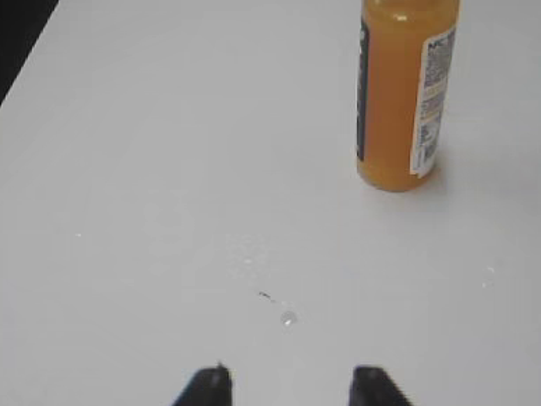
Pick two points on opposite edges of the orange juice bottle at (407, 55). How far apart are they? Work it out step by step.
Real span: about 4.8 cm
Edges: (360, 51), (450, 59)
Span in pixels = sqrt((450 - 360)^2 + (59 - 51)^2) = 90 px
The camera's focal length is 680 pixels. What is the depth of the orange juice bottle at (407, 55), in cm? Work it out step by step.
Distance from the camera = focal length * real span / span in pixels = 680 * 4.8 / 90 = 36.3 cm
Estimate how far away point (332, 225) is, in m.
0.438
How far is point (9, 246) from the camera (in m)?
0.448
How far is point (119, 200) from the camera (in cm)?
46.6
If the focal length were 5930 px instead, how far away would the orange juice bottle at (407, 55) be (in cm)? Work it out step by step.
Distance from the camera = focal length * real span / span in pixels = 5930 * 4.8 / 90 = 316.3 cm
